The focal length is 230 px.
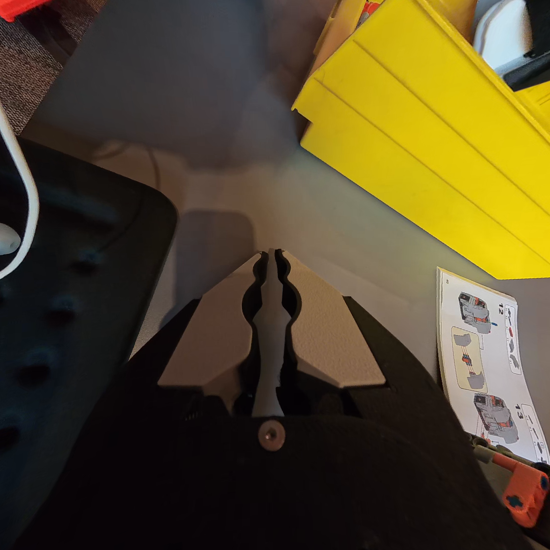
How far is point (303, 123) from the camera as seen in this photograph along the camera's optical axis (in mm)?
192

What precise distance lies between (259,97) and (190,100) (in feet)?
0.178

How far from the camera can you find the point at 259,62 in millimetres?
185

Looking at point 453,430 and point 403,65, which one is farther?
point 403,65

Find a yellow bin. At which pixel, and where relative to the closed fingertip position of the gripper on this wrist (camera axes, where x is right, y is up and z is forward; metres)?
[416,149], offset (0.093, 0.068, -0.005)

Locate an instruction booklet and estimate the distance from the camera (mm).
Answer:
(482, 357), 221 mm

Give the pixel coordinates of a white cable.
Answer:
[33,194]

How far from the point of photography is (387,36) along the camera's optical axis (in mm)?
103

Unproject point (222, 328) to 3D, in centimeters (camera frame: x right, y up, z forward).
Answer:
(-1.9, -1.9, 8.2)

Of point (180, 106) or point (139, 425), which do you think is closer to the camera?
point (139, 425)

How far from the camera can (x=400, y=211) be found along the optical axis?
0.211 meters

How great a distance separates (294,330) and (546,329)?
1.254 feet

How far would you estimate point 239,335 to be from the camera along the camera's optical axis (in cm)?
7.9

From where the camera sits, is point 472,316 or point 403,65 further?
point 472,316

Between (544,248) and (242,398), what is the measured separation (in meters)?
0.261

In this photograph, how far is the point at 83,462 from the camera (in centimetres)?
4.9

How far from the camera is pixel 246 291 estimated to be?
0.327ft

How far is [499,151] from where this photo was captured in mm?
131

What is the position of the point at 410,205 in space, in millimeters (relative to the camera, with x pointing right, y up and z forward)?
(117, 60, 199)

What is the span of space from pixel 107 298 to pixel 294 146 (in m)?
0.165

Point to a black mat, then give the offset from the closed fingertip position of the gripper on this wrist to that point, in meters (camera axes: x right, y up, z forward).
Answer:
[74, 267], offset (-0.085, -0.010, -0.054)

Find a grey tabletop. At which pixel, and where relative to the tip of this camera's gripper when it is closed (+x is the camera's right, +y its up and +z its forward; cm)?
(327, 232), offset (4.3, 2.0, 2.8)
